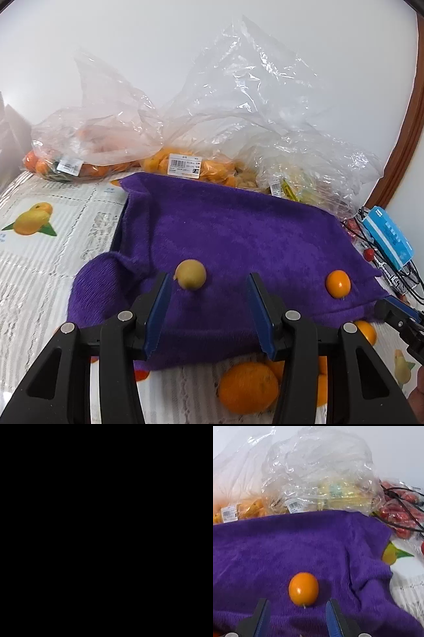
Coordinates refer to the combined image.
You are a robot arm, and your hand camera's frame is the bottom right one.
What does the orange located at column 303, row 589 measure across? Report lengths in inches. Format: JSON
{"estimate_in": 1.2}
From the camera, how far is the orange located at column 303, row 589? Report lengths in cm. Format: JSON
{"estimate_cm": 17.6}
